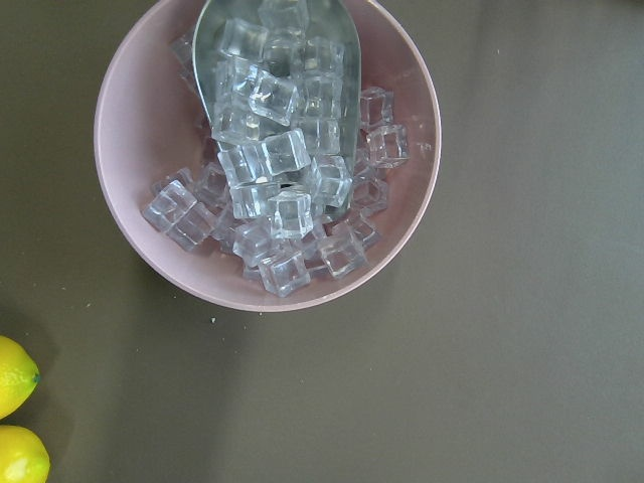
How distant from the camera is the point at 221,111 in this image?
0.28 meters

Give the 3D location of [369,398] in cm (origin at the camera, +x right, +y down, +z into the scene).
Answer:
(3.7, 12.5, 36.6)

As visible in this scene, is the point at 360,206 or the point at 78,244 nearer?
the point at 360,206

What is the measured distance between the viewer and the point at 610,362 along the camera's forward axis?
36.3cm

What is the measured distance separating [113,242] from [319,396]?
0.20 m

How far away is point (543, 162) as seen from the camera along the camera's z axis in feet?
1.19

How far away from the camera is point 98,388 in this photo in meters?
0.37

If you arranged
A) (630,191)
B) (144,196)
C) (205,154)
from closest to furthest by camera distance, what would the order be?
(144,196) < (205,154) < (630,191)

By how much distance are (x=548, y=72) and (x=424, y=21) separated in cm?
10.5

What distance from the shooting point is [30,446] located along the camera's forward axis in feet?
1.09

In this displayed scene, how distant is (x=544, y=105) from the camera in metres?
0.36

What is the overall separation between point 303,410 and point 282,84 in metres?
0.24

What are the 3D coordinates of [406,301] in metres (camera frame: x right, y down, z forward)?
(0.065, 0.048, 0.364)

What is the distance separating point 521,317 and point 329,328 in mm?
150

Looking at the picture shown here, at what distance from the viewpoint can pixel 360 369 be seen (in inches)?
14.39

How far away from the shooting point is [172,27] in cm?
28.4

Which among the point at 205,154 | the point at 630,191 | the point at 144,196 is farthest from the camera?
the point at 630,191

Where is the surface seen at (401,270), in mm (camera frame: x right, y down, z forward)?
(62, 24, 364)

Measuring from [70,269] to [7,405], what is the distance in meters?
0.10

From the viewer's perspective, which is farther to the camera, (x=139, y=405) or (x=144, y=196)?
(x=139, y=405)

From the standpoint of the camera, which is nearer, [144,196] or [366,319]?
[144,196]

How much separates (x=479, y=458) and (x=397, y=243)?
21.2 cm

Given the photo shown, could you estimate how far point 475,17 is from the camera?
360 millimetres
